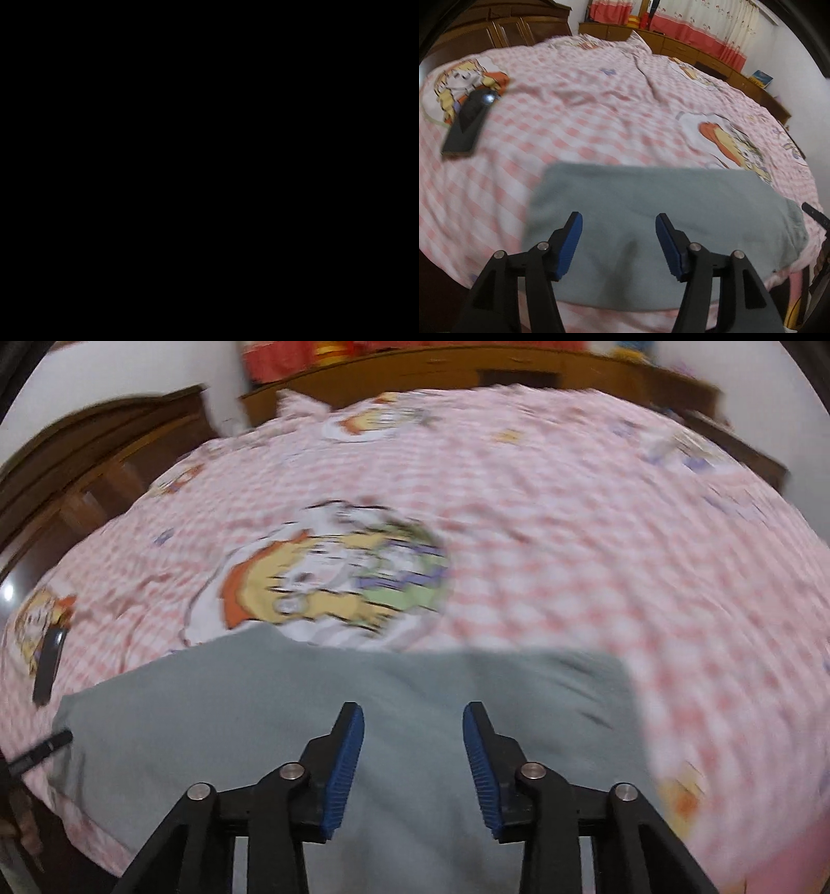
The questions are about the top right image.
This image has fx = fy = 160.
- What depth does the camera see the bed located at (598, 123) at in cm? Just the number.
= 24.7
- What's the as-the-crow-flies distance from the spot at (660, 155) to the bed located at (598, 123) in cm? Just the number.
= 11.4
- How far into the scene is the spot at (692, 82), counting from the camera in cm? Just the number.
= 55.3
